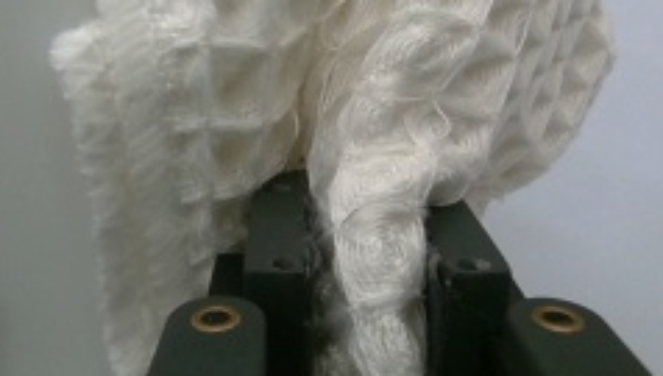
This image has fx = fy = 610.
- camera-to-cloth near (369, 96) distance: 87 millimeters
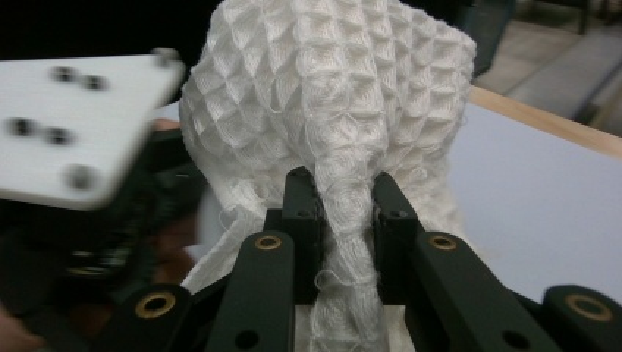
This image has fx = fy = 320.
- camera-to-point at (121, 66) distance: 92 millimeters
